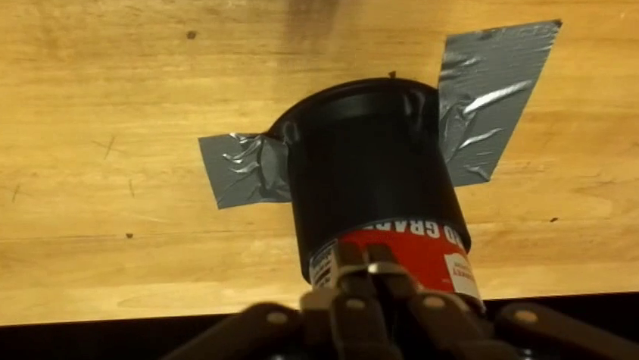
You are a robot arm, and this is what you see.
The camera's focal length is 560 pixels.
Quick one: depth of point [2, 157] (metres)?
0.266 metres.
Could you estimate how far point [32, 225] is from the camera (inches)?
12.7 inches.
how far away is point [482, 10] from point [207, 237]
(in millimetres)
217 millimetres.
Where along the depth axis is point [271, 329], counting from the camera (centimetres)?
11.4 centimetres.
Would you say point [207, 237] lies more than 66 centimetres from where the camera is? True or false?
False.
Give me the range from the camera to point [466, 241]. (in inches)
10.2 inches.
